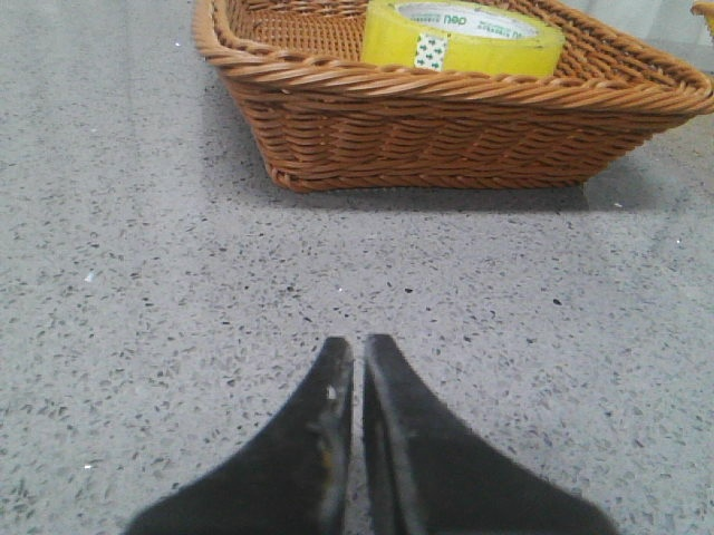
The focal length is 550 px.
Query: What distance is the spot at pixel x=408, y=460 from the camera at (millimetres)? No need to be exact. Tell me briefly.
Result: Estimated at 70 mm.
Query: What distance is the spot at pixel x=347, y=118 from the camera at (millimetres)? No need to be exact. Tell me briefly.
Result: Estimated at 216 mm.
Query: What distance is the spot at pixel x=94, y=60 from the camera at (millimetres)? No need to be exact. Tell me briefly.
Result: Estimated at 357 mm.
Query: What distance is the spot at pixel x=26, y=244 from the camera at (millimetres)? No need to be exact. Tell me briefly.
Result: Estimated at 205 mm.
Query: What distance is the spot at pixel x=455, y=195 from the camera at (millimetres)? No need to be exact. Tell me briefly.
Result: Estimated at 276 mm.
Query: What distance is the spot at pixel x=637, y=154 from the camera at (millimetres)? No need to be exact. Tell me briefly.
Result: Estimated at 357 mm.
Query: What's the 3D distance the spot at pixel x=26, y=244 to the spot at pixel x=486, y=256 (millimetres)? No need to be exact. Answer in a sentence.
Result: It comes to 181 mm.
